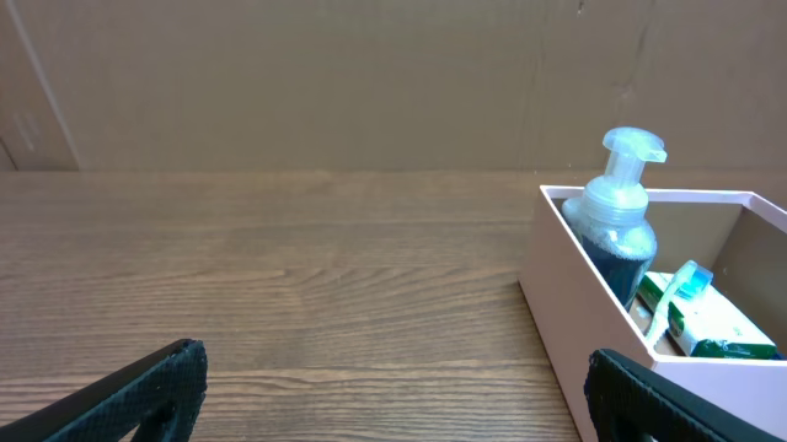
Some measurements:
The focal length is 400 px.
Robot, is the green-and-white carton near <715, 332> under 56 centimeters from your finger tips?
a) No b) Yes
b)
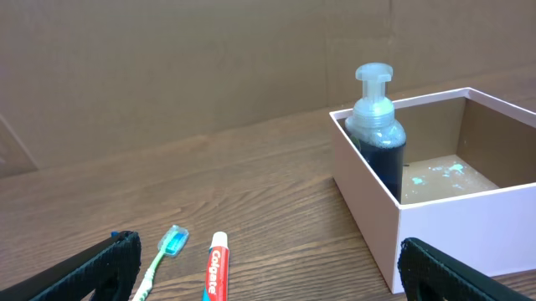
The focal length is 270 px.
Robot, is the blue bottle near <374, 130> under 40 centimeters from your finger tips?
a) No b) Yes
b)
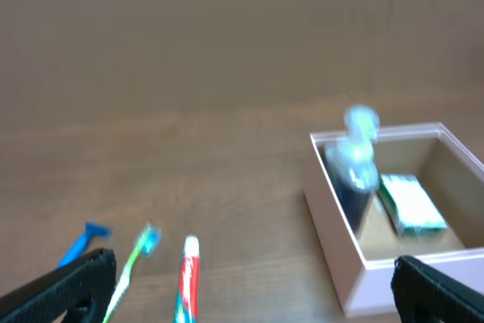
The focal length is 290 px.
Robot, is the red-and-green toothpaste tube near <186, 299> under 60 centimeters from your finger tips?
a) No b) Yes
b)
